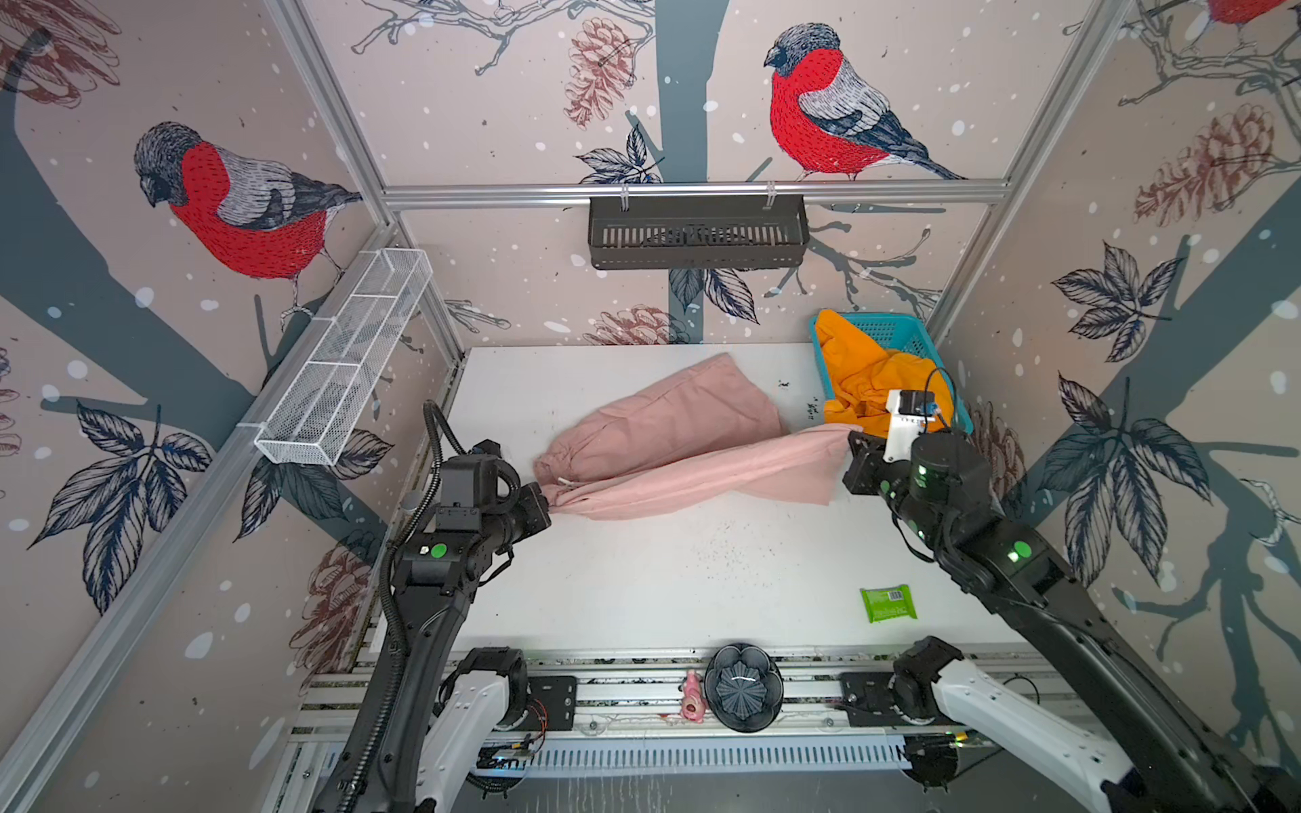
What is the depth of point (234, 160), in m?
0.656
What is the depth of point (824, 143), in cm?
90.6
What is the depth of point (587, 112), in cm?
86.6
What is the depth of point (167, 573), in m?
0.519
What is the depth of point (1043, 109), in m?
0.837
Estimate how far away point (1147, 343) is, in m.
0.672
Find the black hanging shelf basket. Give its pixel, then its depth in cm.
(768, 230), 95.6 cm
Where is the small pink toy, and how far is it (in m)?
(694, 702), 0.713 m
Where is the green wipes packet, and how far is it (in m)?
(896, 601), 0.833 m
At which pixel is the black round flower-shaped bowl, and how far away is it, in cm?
(743, 687), 75.0 cm
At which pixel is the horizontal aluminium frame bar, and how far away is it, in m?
(613, 196), 0.914 m
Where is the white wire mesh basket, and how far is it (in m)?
(345, 349), 0.802 m
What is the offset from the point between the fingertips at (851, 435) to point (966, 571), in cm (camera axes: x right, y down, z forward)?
2.3, 11.1, -23.3
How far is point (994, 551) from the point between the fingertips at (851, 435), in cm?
26.1
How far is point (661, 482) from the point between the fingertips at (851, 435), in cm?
28.5
